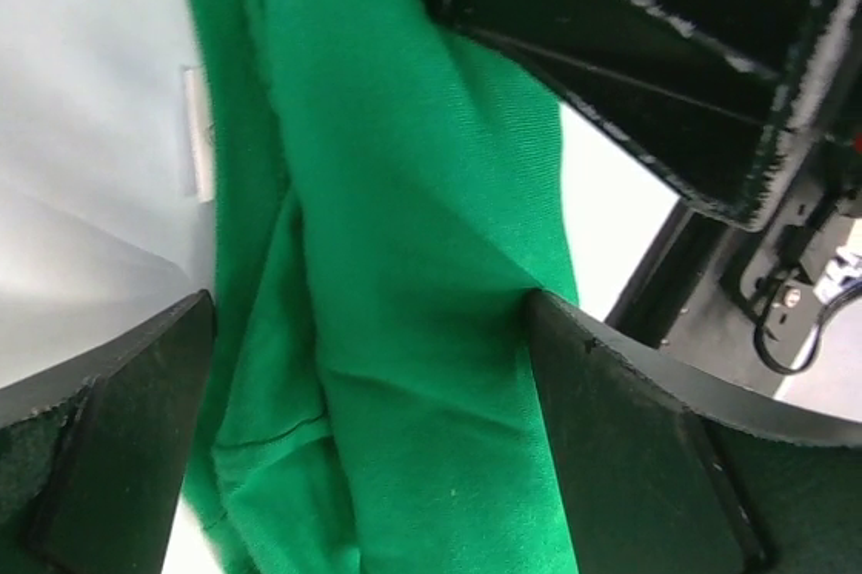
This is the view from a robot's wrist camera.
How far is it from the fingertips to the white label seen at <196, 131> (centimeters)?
5.9 centimeters.

